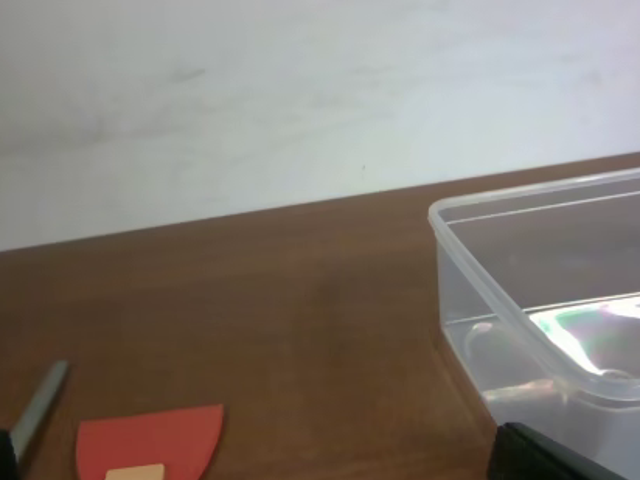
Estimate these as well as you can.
Prompt: Where would the container seen at (594, 264) land, top or bottom, once the image is given a quarter-turn clockwise?
Response: Bottom

Prompt: If something struck the container seen at (594, 264) on its left as seen in the photo, would the container seen at (594, 264) move toward the middle or the edge of the frame?
Response: The edge

